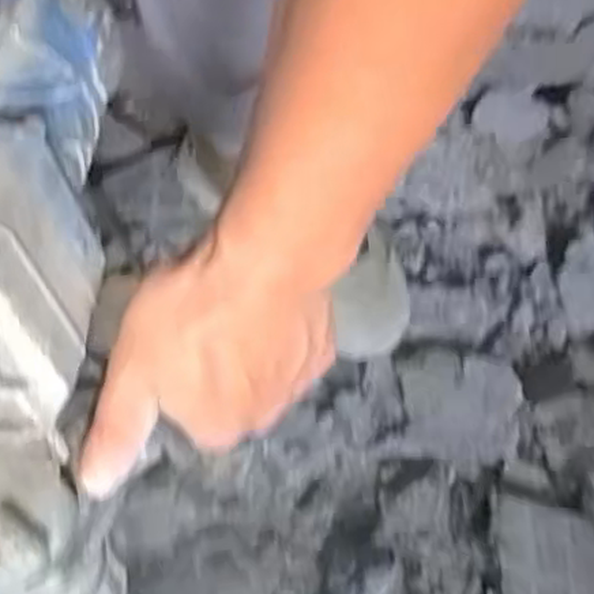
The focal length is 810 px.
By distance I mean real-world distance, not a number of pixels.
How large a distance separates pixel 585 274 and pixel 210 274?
467 mm

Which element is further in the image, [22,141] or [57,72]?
[57,72]

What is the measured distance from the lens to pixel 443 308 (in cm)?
67.6

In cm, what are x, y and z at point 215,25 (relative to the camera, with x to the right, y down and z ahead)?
(-5.8, -19.3, 56.6)

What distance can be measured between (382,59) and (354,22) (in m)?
0.014

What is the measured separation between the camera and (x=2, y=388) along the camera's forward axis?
273mm

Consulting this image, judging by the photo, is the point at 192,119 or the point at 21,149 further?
the point at 192,119

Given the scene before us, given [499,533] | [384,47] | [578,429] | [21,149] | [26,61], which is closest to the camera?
[384,47]

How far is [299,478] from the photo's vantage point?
0.597 metres

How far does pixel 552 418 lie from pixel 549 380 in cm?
3.3

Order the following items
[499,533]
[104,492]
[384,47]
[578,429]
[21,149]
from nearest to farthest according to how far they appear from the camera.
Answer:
[384,47] → [21,149] → [104,492] → [499,533] → [578,429]

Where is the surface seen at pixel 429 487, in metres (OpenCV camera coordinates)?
(0.091, 0.133, 0.587)

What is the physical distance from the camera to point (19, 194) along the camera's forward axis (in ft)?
0.871

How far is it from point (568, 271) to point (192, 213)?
0.319 metres

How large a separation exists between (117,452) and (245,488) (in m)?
0.274

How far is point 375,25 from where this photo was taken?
218 mm

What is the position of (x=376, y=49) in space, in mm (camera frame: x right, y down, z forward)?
(21, -68, 224)

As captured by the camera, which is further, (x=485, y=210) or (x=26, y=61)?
(x=485, y=210)

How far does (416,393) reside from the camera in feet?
2.048

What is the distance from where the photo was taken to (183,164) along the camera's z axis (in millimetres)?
705

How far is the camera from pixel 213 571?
55.5cm

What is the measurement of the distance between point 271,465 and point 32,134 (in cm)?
38.0

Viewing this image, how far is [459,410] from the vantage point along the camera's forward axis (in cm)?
61.5
